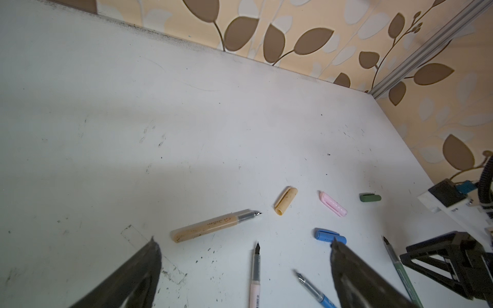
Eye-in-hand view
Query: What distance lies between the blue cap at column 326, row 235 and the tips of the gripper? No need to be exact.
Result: 10 in
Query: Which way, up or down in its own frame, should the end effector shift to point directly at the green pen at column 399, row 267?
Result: down
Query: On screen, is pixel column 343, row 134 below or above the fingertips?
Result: above
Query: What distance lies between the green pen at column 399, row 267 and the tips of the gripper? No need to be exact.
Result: 15 in
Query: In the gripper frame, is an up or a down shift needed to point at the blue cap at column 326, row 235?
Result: down
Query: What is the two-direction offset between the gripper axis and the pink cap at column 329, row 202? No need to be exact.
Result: right by 6 in; down by 5 in
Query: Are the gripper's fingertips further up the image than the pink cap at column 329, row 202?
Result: no
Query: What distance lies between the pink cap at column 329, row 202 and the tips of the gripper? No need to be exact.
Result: 11 in
